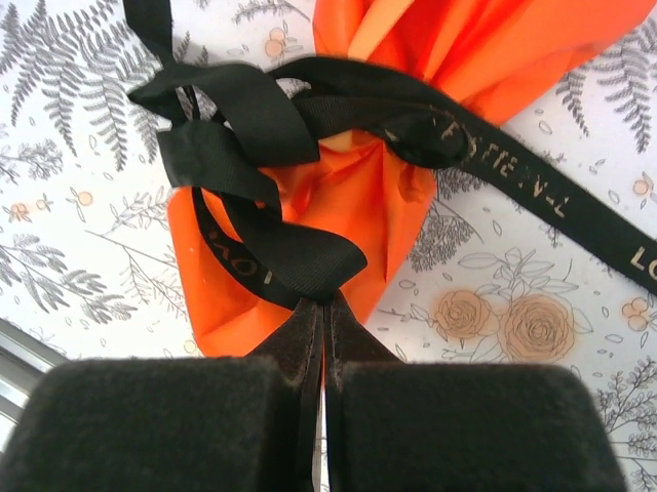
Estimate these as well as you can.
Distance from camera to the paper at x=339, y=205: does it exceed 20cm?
nope

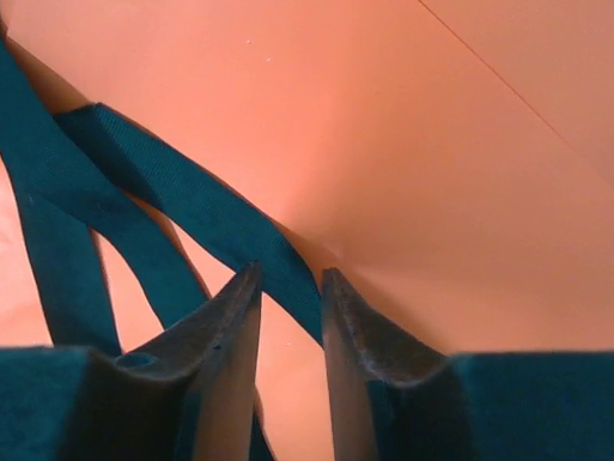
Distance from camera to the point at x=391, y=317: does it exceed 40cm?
nope

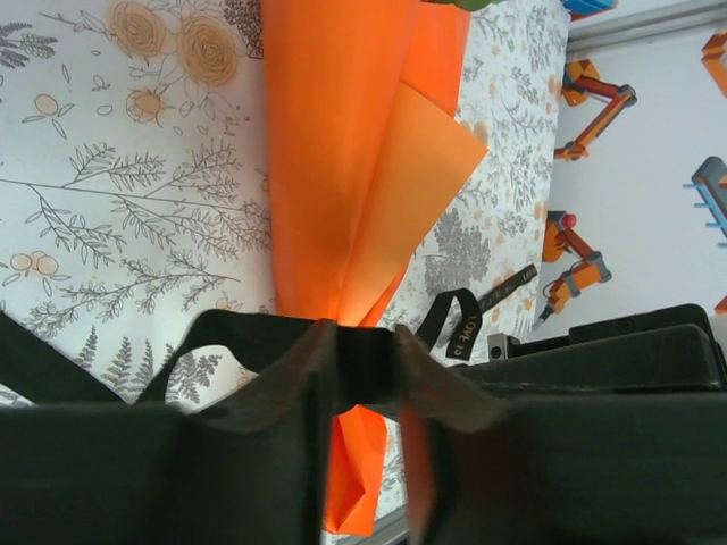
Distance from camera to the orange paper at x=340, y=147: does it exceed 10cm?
yep

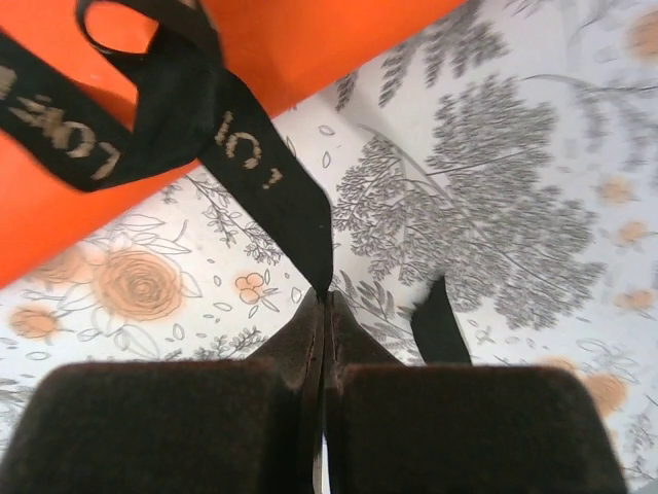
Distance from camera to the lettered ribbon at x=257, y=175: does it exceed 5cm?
yep

